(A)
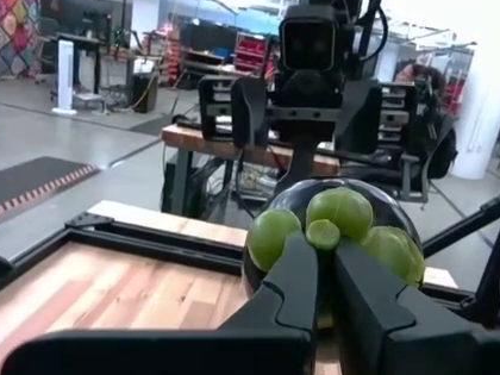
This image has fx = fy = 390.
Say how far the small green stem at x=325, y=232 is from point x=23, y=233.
2.55 m
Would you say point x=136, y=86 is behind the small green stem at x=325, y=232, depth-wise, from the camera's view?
yes
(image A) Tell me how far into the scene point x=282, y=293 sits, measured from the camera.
0.07 m
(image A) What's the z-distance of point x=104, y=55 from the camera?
5.36 m
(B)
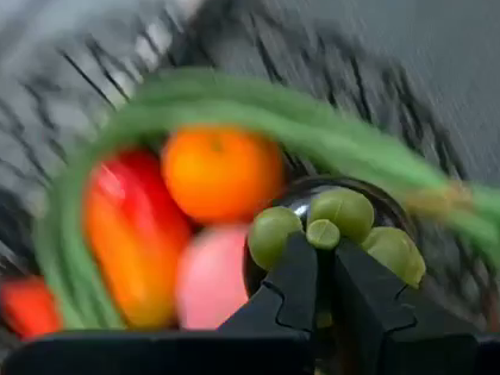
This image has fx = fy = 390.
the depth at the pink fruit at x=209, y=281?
0.22 m
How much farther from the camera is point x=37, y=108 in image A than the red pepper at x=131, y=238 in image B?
4.66 m
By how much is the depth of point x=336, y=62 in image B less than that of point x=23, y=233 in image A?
1.97 m
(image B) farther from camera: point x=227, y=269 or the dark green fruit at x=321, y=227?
point x=227, y=269
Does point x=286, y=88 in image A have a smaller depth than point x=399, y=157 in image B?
no
